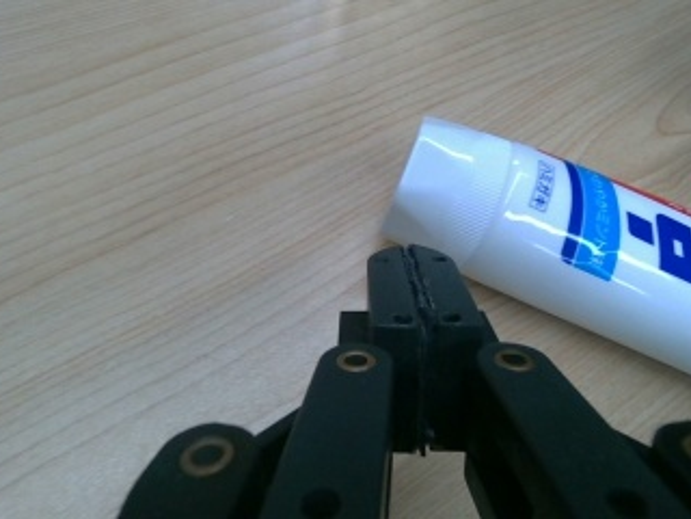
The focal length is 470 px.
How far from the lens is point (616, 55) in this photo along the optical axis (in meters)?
0.195

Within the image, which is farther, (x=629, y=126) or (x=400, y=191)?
(x=629, y=126)

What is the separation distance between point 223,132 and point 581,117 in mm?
135

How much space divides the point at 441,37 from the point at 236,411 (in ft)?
0.536

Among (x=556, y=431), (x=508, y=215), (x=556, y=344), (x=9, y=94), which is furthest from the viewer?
(x=9, y=94)

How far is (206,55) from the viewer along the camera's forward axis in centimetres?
18.0

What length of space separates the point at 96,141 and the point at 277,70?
6.9cm

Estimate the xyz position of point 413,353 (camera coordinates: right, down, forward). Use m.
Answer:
(0.010, 0.014, 0.069)

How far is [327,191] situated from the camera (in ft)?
0.511

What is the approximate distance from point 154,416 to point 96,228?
61mm

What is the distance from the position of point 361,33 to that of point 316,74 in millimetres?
30

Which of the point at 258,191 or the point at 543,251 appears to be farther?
the point at 258,191

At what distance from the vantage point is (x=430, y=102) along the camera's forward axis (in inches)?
6.93

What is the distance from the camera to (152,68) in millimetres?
175

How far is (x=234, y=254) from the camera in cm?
14.4

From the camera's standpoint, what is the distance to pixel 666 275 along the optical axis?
11.4 cm

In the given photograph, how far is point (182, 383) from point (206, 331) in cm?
1.5

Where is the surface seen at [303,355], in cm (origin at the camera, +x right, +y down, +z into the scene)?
(-1.2, 2.7, 13.2)

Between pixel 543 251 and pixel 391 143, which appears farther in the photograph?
pixel 391 143

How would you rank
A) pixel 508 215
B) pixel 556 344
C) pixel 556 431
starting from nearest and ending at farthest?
pixel 556 431
pixel 508 215
pixel 556 344

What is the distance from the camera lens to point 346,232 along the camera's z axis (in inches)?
5.89

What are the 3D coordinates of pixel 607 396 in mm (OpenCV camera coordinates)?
(75, 39, 131)

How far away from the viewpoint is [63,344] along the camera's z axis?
129mm
